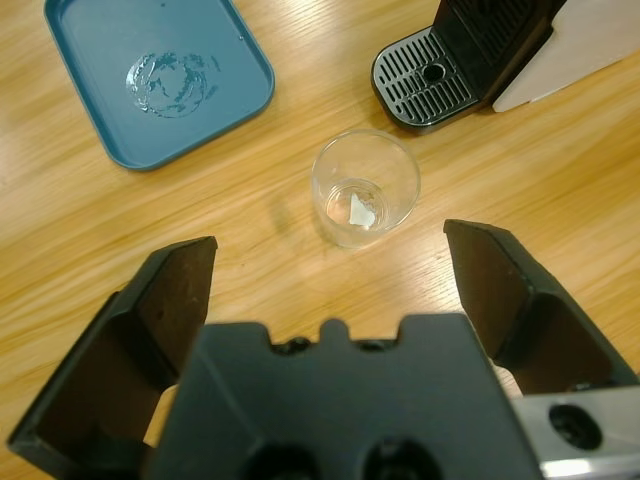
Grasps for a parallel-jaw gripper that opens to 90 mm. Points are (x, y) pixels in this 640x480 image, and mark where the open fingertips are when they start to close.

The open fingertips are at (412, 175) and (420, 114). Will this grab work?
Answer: No

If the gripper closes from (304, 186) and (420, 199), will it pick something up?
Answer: Yes

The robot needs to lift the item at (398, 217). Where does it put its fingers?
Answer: [[307, 169], [418, 212]]

